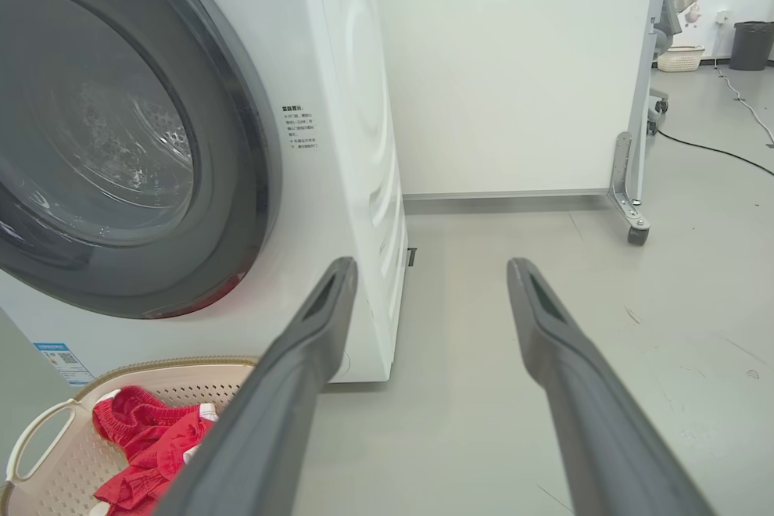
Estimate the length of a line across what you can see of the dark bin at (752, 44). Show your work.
Actual span: about 21.3 cm
Edges: (734, 42), (771, 48)
Span in the image = sqrt((771 - 734)^2 + (48 - 42)^2) = 37 px
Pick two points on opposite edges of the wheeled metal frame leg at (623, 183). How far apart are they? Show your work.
Actual span: about 24.9 cm
Edges: (616, 145), (635, 243)
Span in the image = sqrt((635 - 616)^2 + (243 - 145)^2) = 100 px
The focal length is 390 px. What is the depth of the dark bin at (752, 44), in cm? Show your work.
Distance from the camera = focal length * actual span / span in the image = 390 * 21.3 / 37 = 224.5 cm
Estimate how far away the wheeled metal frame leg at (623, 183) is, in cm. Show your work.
Distance from the camera = focal length * actual span / span in the image = 390 * 24.9 / 100 = 97.1 cm
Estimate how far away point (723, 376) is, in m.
0.592
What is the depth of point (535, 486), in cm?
48.2
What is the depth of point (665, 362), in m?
0.628
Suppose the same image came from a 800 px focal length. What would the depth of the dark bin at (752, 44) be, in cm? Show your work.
Distance from the camera = focal length * actual span / span in the image = 800 * 21.3 / 37 = 460.5 cm
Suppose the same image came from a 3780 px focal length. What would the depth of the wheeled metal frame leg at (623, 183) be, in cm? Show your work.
Distance from the camera = focal length * actual span / span in the image = 3780 * 24.9 / 100 = 941.2 cm
